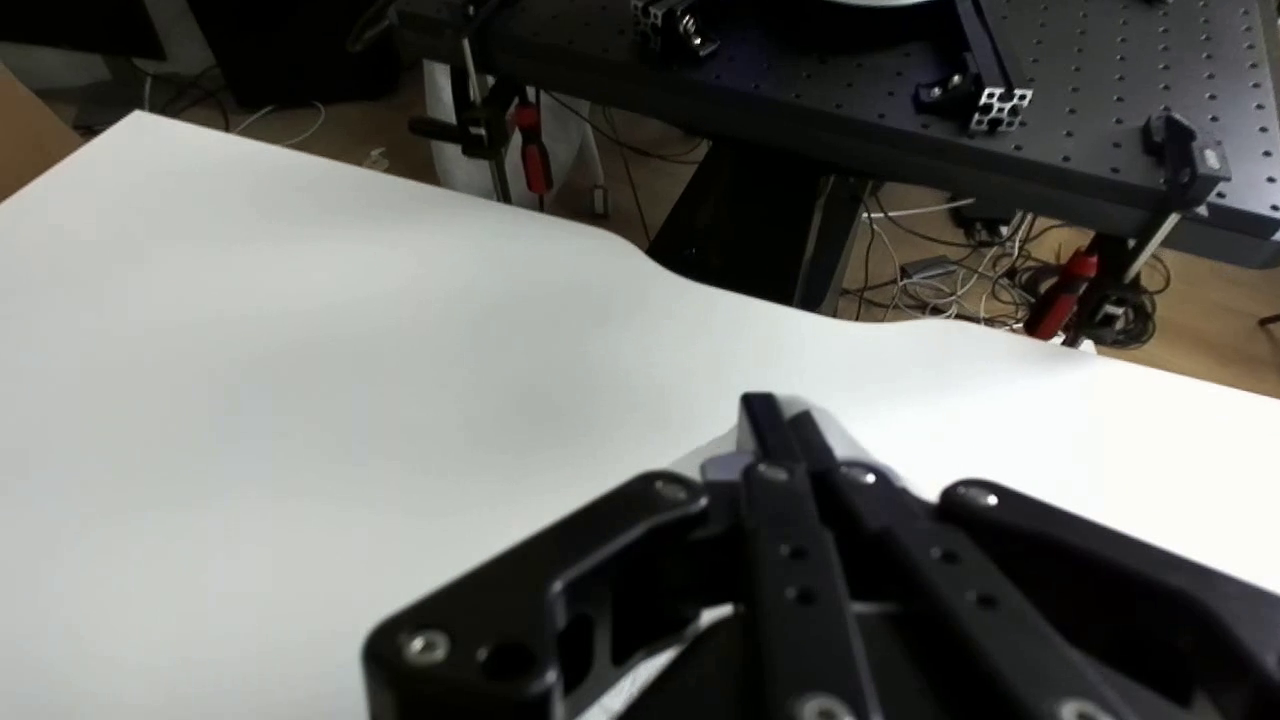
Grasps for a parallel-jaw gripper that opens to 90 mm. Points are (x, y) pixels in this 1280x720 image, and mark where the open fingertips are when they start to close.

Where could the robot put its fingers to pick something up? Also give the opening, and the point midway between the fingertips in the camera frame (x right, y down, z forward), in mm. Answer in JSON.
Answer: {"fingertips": [[1131, 158], [1238, 174]], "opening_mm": 62, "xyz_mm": [340, -124, 463]}

